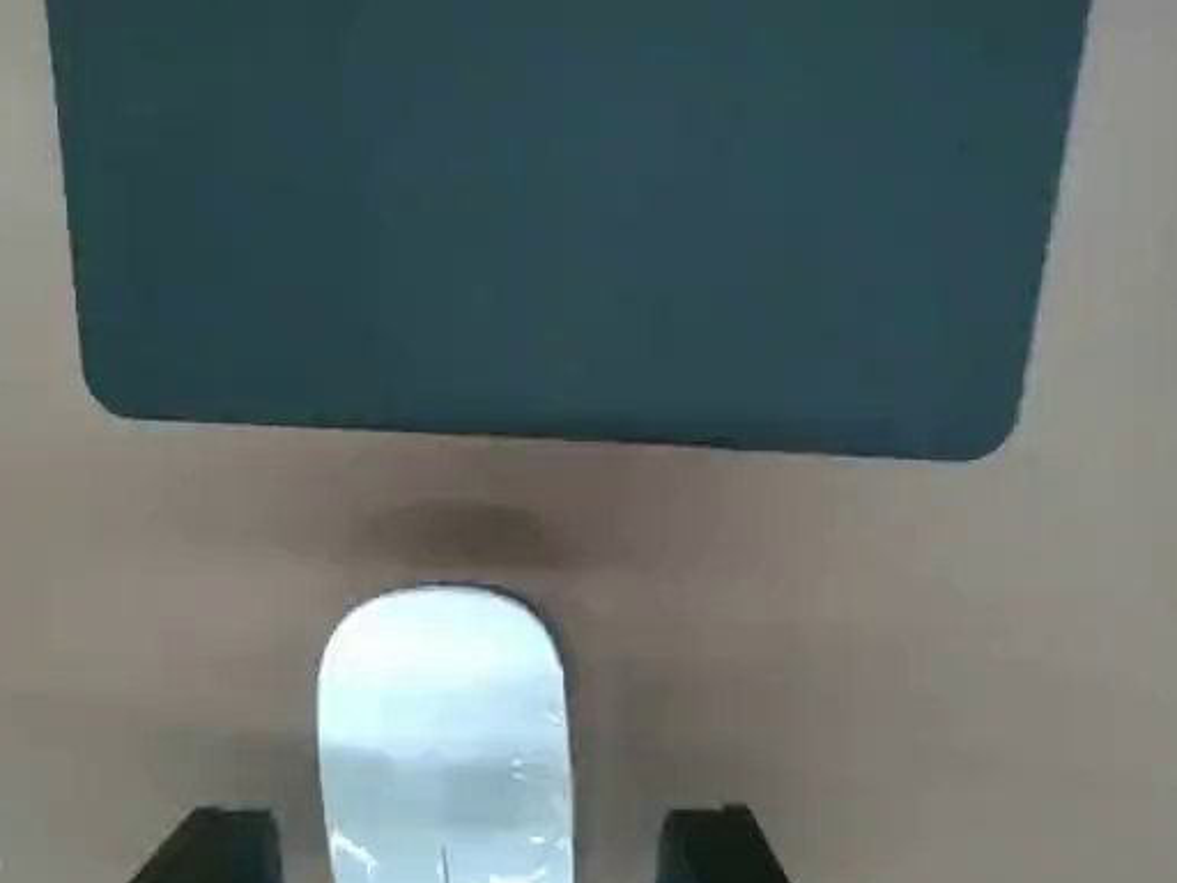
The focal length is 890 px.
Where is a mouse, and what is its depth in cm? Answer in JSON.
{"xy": [442, 679], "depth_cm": 19.6}
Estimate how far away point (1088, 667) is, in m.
0.196
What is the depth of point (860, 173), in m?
0.175
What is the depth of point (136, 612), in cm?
22.0
